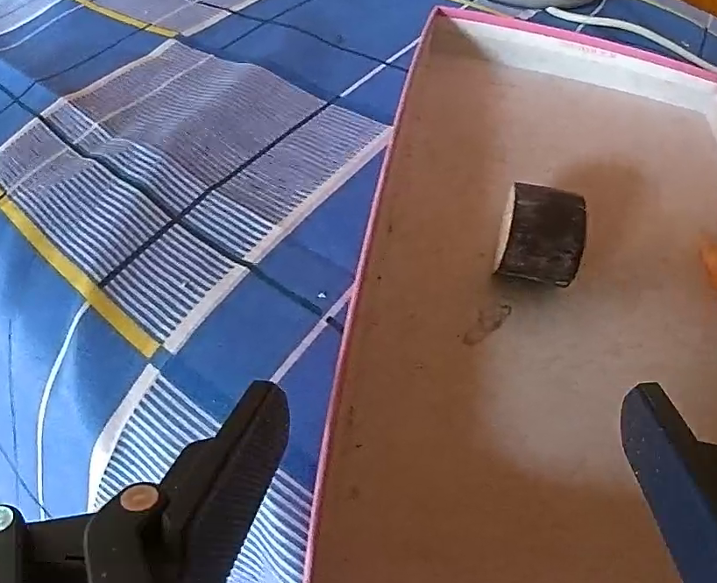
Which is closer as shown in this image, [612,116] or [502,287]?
[502,287]

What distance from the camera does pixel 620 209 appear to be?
220 mm

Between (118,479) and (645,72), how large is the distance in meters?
0.332

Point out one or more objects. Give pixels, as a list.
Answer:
- pink-rimmed tray [369,263]

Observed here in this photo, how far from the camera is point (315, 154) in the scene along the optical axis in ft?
0.782

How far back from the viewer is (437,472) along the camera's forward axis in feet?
0.508

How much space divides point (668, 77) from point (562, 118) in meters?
0.084

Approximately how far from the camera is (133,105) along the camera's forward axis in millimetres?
262

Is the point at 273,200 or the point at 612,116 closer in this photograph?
the point at 273,200

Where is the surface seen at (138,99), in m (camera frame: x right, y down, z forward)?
(-0.125, -0.100, 0.266)

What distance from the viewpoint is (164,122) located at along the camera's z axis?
9.84 inches

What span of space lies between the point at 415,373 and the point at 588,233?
0.329 feet

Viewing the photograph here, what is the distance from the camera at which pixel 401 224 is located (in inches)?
8.32

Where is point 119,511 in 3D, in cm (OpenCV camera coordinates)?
(-3.9, 3.5, 7.5)

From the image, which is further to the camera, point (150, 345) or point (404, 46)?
point (404, 46)

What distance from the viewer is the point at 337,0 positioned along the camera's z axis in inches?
13.43

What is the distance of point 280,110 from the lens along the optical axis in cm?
26.0

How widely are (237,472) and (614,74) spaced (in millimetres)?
298
